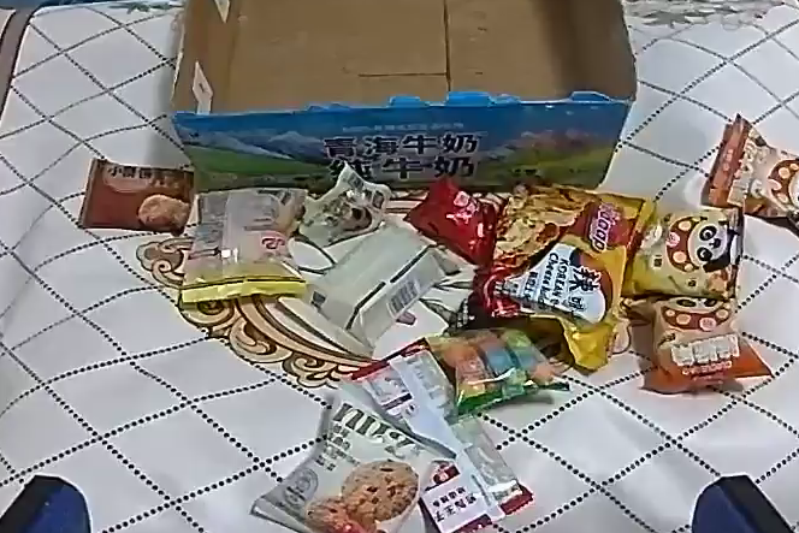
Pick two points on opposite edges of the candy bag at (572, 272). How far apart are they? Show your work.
Physical size ≈ 9.6 cm
Endpoints: (494, 251), (624, 287)
Size in pixels = √((624 − 494)² + (287 − 251)²) = 135 px
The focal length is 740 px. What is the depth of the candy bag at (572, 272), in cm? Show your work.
Distance from the camera = focal length × physical size ÷ size in pixels = 740 × 9.6 ÷ 135 = 52.6 cm
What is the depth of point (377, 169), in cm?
56.9
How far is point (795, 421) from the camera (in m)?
0.444
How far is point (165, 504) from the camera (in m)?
0.417
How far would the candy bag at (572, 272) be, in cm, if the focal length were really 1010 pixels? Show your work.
Distance from the camera = focal length × physical size ÷ size in pixels = 1010 × 9.6 ÷ 135 = 71.8 cm
